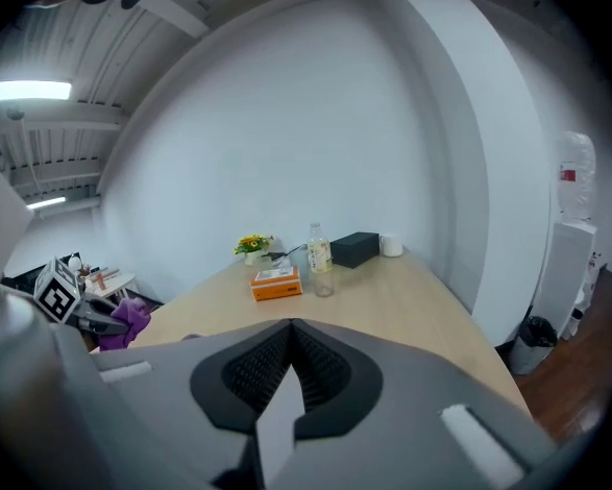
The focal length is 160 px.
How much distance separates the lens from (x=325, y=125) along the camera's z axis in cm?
71.1

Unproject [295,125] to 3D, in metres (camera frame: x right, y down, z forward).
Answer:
(-0.049, -0.654, 0.738)

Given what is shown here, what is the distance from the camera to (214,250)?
40.21 inches

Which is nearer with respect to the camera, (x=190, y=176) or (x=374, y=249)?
(x=374, y=249)

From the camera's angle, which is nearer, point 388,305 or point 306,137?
point 388,305

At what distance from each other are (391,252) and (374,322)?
0.406 metres

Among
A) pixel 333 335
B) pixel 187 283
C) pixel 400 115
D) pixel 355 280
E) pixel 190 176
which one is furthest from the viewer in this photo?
pixel 187 283

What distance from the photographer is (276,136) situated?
30.31 inches

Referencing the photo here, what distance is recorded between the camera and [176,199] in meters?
0.963

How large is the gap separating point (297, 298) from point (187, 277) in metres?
1.214

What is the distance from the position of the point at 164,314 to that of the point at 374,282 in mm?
770

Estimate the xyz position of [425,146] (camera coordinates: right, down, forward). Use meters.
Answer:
(0.627, -0.504, 0.630)

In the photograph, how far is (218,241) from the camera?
0.997 meters

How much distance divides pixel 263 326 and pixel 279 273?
1.342 feet

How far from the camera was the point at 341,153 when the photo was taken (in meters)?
0.738

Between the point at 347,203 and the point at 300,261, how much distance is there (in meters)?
0.415

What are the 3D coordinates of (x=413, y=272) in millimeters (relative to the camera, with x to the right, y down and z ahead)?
(369, 94, 483)

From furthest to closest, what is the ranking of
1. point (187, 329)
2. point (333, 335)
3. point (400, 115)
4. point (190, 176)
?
1. point (190, 176)
2. point (400, 115)
3. point (187, 329)
4. point (333, 335)

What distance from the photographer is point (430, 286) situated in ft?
1.279

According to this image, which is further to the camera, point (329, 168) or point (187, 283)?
point (187, 283)

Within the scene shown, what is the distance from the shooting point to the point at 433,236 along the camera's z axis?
730 mm

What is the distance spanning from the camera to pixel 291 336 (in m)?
0.102

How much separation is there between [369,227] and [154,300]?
2.386 m
